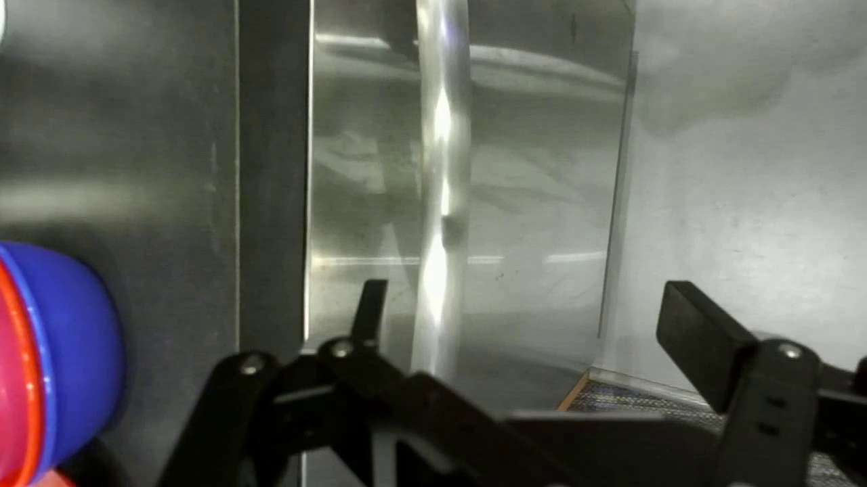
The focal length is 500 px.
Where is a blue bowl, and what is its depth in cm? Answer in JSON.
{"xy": [73, 308], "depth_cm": 24.9}
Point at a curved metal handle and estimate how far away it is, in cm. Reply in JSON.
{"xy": [441, 88], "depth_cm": 24.0}
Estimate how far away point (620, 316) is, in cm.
97.5
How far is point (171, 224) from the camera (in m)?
0.237
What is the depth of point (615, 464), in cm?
8.5
